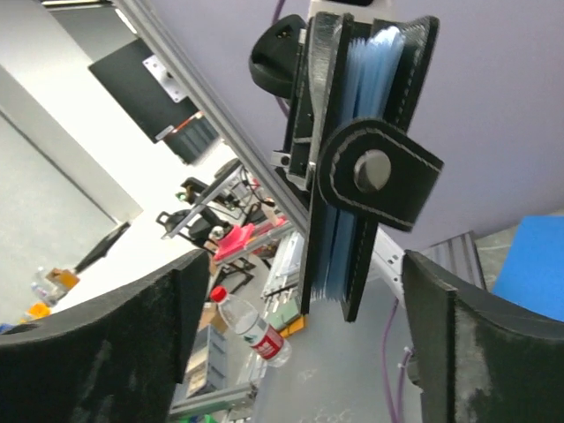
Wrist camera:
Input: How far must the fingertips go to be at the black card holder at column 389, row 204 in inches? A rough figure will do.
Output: 2
